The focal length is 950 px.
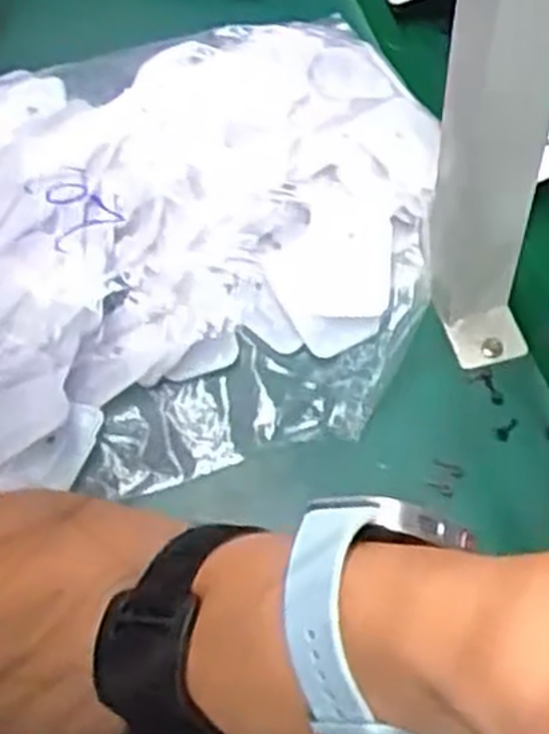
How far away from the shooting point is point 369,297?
1.818 ft

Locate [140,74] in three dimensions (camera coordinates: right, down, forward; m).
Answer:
(-0.081, -0.178, 0.571)

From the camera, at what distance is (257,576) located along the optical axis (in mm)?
297

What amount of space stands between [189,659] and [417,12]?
20.39 inches

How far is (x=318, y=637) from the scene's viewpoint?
0.861 feet

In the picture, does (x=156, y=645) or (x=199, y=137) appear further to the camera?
(x=199, y=137)

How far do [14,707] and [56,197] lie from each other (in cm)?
26.9

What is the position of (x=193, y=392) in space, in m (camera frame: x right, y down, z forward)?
(-0.043, 0.013, 0.523)

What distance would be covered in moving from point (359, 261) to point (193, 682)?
31.2 cm

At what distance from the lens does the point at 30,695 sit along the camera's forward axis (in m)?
0.370

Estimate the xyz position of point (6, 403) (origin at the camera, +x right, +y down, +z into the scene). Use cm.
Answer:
(-13.4, 1.7, 49.9)

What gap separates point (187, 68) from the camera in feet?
1.915

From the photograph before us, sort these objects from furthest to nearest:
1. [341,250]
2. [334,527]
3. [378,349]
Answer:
[341,250] → [378,349] → [334,527]

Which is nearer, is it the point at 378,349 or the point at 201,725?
the point at 201,725

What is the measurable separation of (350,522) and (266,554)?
1.51 inches

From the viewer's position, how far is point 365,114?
1.808ft

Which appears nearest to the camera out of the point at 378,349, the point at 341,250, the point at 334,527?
the point at 334,527

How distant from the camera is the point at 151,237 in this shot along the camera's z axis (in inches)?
20.57

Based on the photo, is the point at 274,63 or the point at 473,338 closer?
the point at 473,338

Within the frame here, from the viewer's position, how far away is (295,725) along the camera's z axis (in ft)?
0.956

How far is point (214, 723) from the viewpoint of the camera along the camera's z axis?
0.295 metres

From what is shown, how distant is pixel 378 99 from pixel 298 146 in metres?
0.056

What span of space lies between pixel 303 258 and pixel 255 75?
12.1 cm
